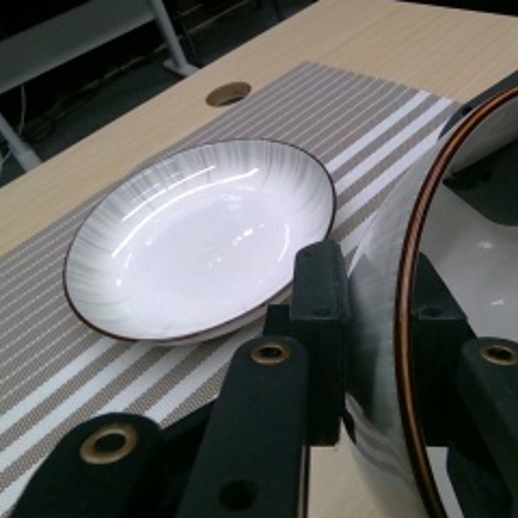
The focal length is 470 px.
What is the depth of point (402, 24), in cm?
51.9
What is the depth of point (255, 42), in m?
0.569
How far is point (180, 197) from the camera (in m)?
0.363
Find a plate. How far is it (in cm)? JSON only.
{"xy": [188, 240], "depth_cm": 33.3}
